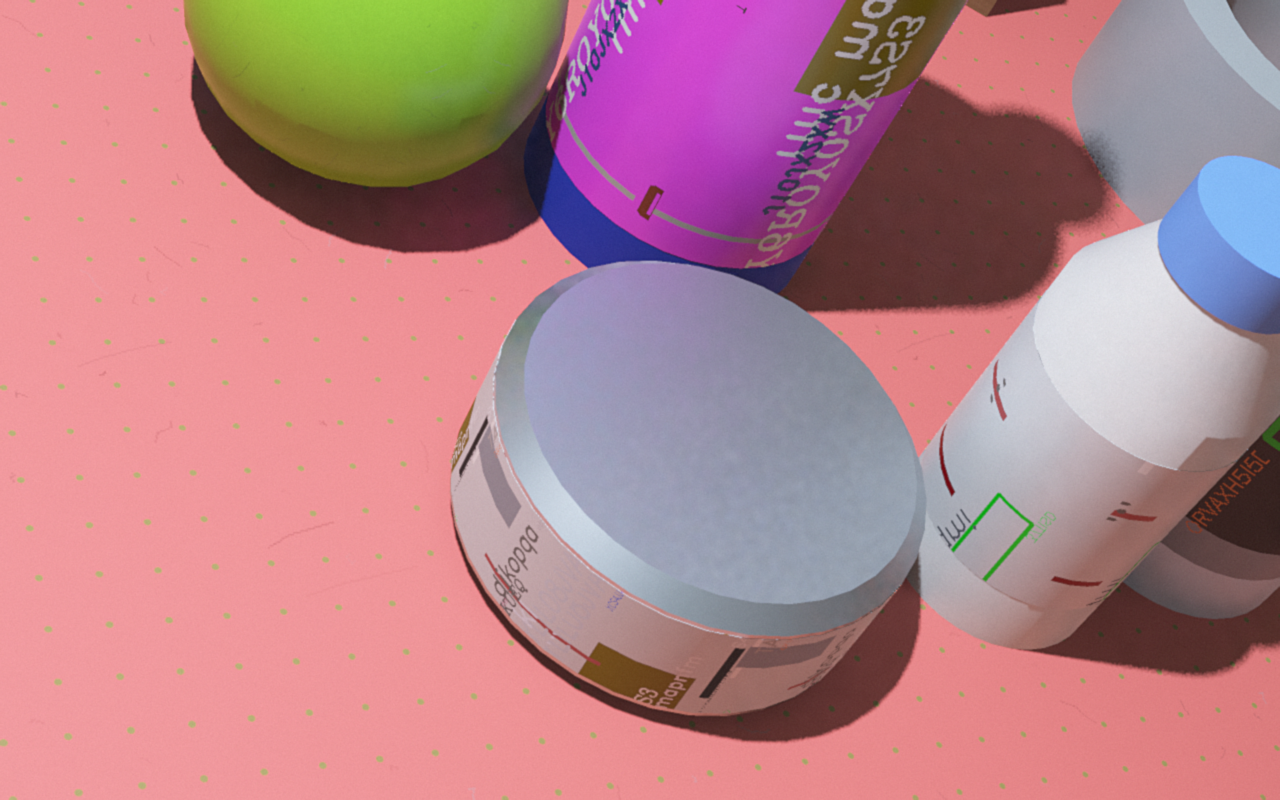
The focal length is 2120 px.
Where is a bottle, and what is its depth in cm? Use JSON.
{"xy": [1107, 414], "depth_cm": 37.6}
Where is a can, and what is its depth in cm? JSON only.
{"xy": [685, 488], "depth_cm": 37.0}
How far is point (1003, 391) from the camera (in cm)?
39.6
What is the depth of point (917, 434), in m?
0.453
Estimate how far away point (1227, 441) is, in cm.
37.6
